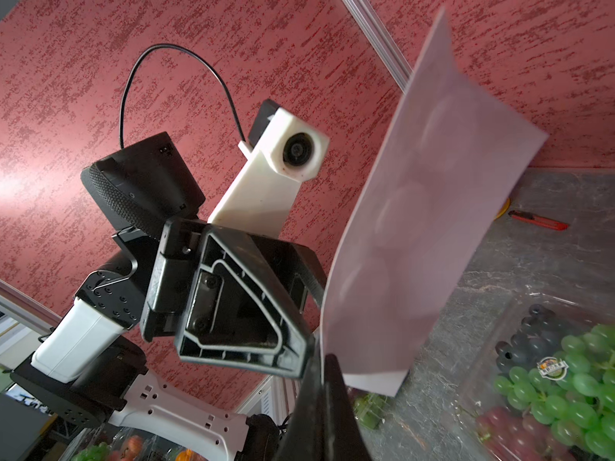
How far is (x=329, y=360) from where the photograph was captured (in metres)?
0.089

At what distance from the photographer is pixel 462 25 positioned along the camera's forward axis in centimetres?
46.4

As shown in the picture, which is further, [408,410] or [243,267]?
[408,410]

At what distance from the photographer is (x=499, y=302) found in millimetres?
422

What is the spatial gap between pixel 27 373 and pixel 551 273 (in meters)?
0.716

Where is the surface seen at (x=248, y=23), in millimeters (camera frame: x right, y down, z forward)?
(-136, -449, 598)

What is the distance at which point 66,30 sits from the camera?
0.545m

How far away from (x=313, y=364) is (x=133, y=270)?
20.2 cm

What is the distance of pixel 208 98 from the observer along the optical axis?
616mm

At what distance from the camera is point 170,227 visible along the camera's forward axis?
147 mm

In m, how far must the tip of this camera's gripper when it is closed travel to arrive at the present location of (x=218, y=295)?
0.067

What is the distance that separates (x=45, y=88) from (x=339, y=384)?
31.57 inches

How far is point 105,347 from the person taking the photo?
284 millimetres

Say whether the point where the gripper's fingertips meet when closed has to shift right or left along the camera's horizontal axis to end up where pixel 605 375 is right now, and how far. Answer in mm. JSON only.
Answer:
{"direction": "right", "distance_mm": 273}

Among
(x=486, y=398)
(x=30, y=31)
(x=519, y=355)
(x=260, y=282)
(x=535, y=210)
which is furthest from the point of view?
(x=30, y=31)

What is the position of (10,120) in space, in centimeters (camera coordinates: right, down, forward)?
(-61.8, -21.4, 56.0)

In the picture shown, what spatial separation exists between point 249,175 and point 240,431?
45.1cm

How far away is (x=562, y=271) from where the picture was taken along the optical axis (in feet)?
1.253

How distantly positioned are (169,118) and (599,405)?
80.1 centimetres

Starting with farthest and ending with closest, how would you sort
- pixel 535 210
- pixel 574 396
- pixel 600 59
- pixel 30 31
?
pixel 30 31
pixel 535 210
pixel 600 59
pixel 574 396

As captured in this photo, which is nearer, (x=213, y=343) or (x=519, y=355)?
(x=213, y=343)

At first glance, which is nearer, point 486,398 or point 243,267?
point 243,267

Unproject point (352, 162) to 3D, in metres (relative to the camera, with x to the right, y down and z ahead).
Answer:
(0.125, -0.176, 0.711)

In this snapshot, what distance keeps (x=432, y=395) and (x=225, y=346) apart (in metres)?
0.420

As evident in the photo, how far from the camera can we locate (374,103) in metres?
0.687

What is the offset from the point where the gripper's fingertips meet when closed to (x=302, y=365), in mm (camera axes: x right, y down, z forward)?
(-6, -2, 3)

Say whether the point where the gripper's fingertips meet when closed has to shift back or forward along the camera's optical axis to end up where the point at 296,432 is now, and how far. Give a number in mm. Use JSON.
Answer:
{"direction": "back", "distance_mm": 29}
